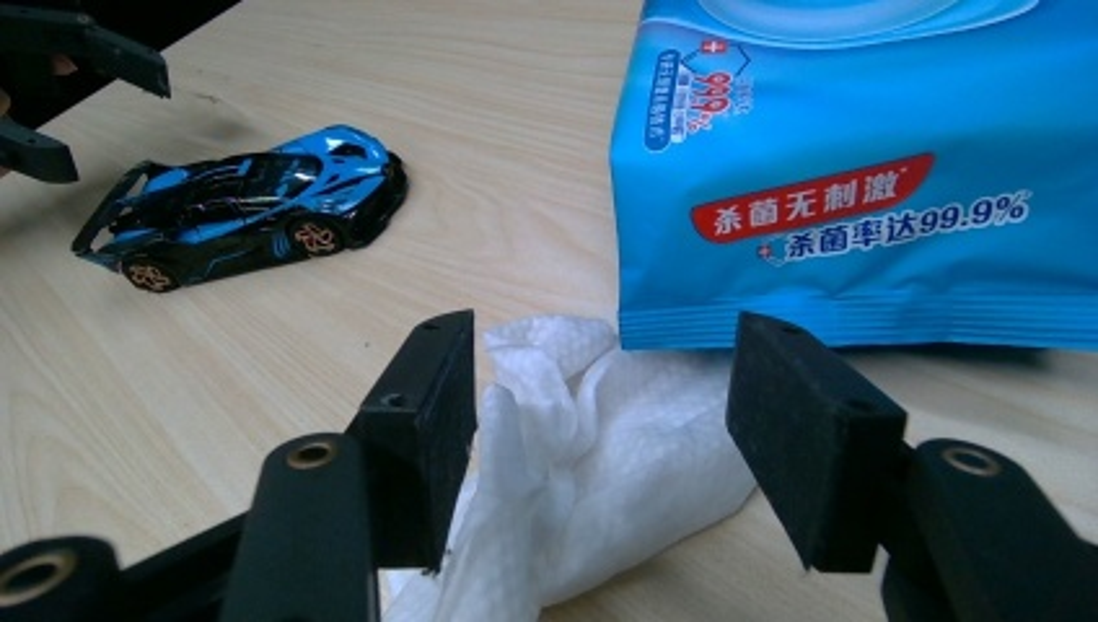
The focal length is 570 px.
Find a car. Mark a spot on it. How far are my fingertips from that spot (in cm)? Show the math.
Where the fingertips would meet: pixel (592, 343), depth ~ 11.2 cm
Car: pixel (192, 224), depth ~ 25.3 cm
Forward = object depth - fingertip depth = 25.3 - 11.2 = 14.1 cm
Right of the fingertips ~ -17.0 cm
Down from the fingertips ~ -4.6 cm
Total distance = sqrt(forward**2 + right**2 + down**2) = sqrt(14.1**2 + (-17.0)**2 + (-4.6)**2) = 22.6 cm
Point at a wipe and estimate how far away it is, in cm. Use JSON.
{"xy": [612, 470], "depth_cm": 14.0}
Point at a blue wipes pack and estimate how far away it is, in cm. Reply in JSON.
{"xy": [855, 141], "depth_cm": 12.0}
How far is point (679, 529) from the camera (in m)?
0.14
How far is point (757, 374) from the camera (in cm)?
9.0
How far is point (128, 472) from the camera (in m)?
0.20
